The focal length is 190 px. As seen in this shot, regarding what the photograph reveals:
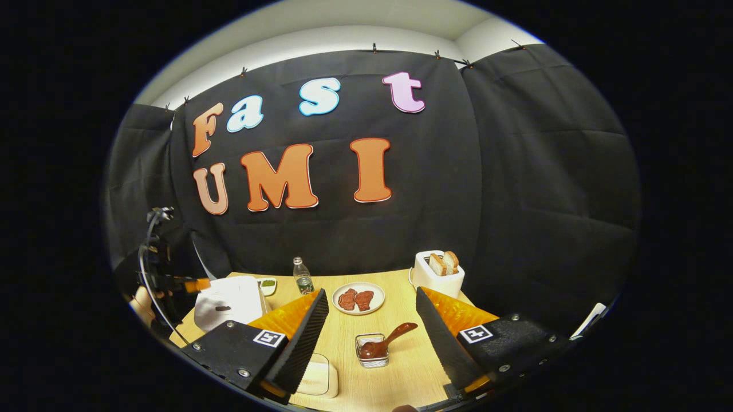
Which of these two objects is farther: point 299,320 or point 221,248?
point 221,248

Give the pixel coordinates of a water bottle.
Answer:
[302,276]

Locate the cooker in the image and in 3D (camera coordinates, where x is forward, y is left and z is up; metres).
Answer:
(229,300), at (0.410, 0.470, -0.347)

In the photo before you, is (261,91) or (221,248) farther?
(221,248)

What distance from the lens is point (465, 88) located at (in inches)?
26.41

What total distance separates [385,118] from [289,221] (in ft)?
2.193

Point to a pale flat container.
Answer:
(318, 375)

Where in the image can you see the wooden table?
(401, 372)

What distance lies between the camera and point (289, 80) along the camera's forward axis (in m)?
0.604

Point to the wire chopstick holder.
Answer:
[374, 363]

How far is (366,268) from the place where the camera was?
86.3cm

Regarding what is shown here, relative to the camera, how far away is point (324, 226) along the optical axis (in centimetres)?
79.6

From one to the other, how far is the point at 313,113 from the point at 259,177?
402 mm

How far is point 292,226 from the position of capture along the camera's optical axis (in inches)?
30.97

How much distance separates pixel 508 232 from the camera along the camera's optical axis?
2.080ft

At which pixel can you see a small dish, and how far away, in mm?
[267,283], 706 mm

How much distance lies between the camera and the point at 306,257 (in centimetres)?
83.0

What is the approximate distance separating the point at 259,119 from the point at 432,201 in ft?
3.034

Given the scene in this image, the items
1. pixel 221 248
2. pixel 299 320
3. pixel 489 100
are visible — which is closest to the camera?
pixel 299 320

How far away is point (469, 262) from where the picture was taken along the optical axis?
2.965ft

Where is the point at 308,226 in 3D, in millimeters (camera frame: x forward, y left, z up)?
(792, 270, -85)

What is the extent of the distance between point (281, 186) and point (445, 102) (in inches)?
35.22

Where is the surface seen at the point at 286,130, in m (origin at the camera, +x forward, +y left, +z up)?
(0.673, 0.359, 0.394)
